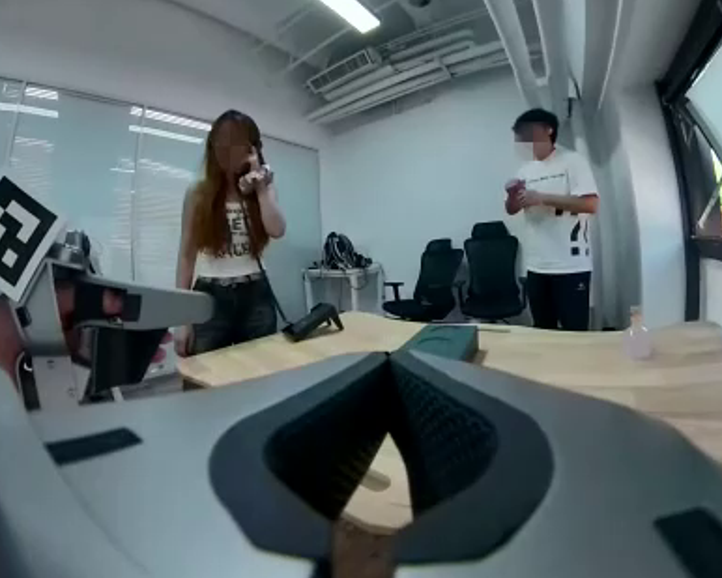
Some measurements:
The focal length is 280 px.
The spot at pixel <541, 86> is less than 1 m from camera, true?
No.
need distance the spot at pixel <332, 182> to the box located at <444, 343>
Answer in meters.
3.50
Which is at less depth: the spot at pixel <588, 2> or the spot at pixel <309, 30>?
spot at pixel <588, 2>
